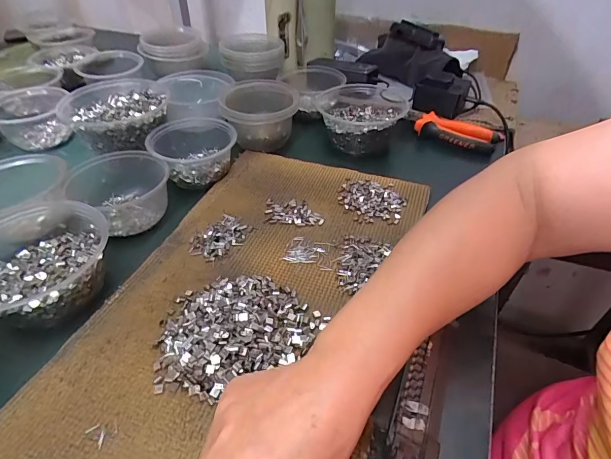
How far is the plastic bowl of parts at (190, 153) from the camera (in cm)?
51.5
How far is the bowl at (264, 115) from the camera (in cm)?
57.9
